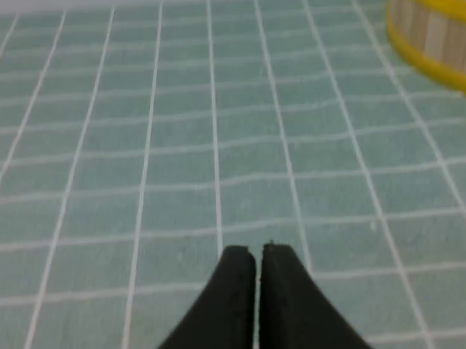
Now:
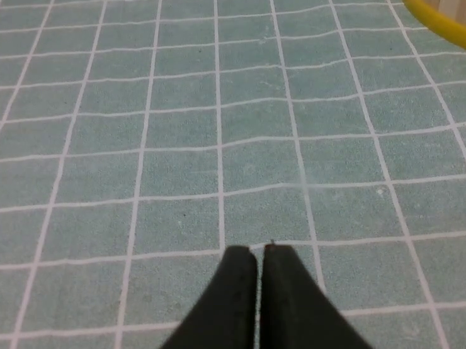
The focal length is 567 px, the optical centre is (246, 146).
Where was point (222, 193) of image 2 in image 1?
[221, 228]
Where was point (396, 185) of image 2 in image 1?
[388, 220]
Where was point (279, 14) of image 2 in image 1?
[272, 58]
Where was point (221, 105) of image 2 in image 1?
[218, 144]
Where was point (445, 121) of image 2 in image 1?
[434, 158]
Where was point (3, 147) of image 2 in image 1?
[7, 186]
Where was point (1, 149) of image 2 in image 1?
[6, 188]
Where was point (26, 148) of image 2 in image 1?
[30, 187]
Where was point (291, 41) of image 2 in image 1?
[284, 84]
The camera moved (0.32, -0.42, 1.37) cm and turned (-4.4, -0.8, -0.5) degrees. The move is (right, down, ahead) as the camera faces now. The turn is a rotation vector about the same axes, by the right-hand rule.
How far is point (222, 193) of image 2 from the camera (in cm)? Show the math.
Same point in image 1: (221, 228)
Lens distortion: small
Without the rotation = (221, 228) rotated by (4.4, 0.8, 0.5) degrees = (229, 184)
Disparity in y = 184 - 193 = -9 px, too small to triangulate
Depth ~ 31.6 cm
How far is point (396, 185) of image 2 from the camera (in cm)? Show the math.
Same point in image 1: (388, 220)
Lens distortion: small
Without the rotation = (388, 220) rotated by (4.4, 0.8, 0.5) degrees = (395, 178)
Disparity in y = 178 - 185 = -7 px, too small to triangulate
Depth ~ 31.4 cm
